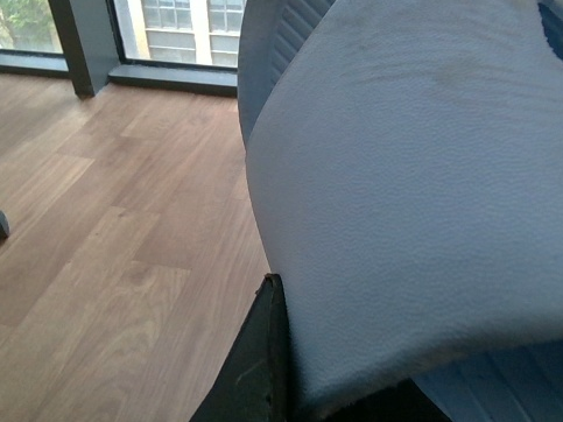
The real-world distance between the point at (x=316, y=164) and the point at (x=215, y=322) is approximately 621 mm.
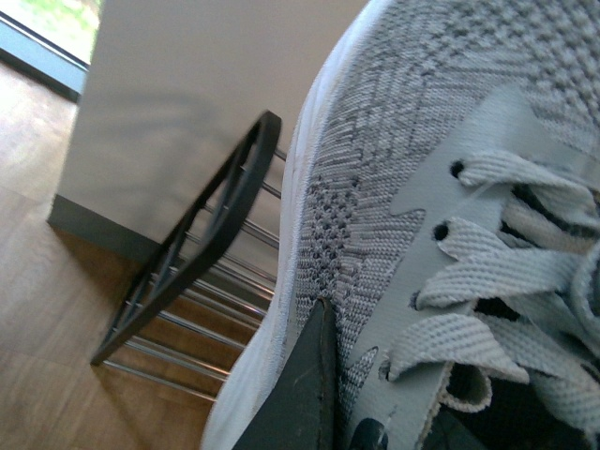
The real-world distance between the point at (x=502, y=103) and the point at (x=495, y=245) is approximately 34 mm.
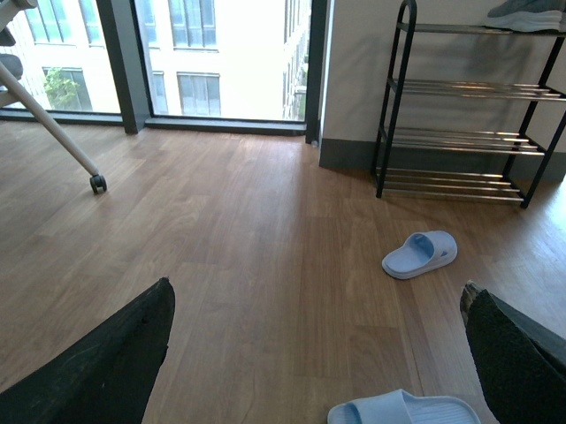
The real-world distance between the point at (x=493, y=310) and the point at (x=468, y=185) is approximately 1279 mm.
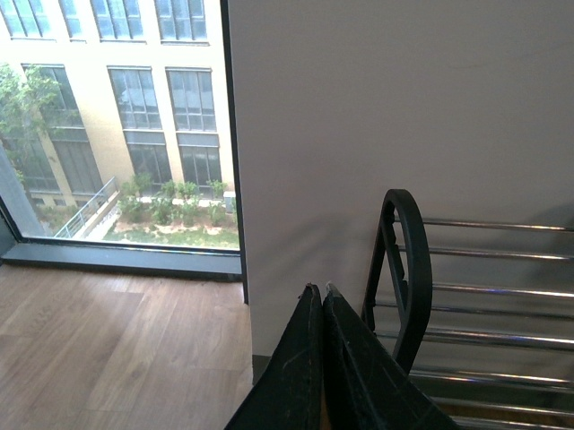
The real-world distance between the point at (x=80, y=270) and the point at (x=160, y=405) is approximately 567 mm.
